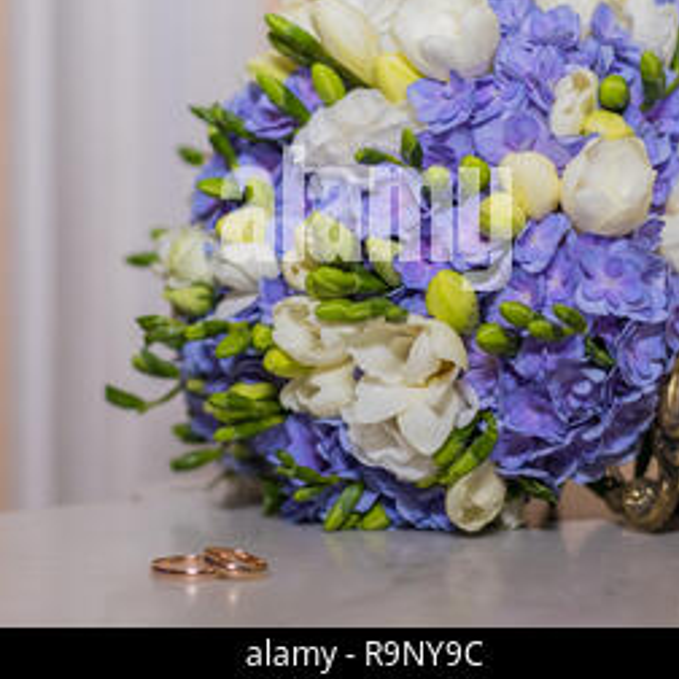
Please tell me how long the green flower bud at 472,454 is. In cm, please.
3.0 cm
The pair of gold rings — real length (cm)?
4.0 cm
Depth of the wedding bouquet from the viewer (cm)?
83.3 cm
Let me know the depth of the pair of gold rings. In cm, please.
80.5 cm
What's the depth of the green flower bud at 472,454 in this frame (cm)?
84.2 cm
